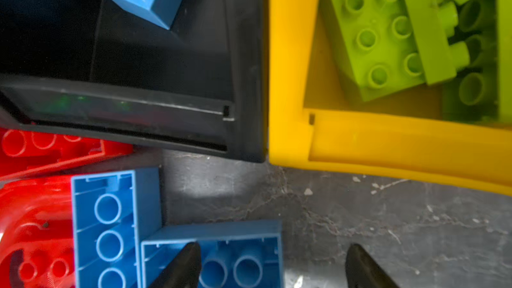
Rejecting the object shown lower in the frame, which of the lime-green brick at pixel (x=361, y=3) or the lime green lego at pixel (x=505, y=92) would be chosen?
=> The lime-green brick
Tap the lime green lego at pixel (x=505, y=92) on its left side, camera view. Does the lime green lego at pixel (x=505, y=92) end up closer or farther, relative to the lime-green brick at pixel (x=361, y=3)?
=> Farther
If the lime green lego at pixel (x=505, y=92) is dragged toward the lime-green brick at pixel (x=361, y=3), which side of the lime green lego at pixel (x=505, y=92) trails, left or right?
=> Right
